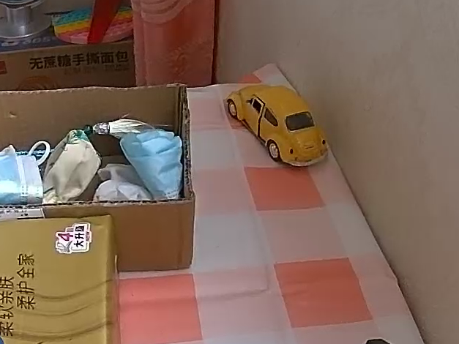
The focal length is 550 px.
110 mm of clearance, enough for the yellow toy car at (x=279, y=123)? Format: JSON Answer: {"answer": true}
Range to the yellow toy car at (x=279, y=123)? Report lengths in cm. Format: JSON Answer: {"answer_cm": 45}
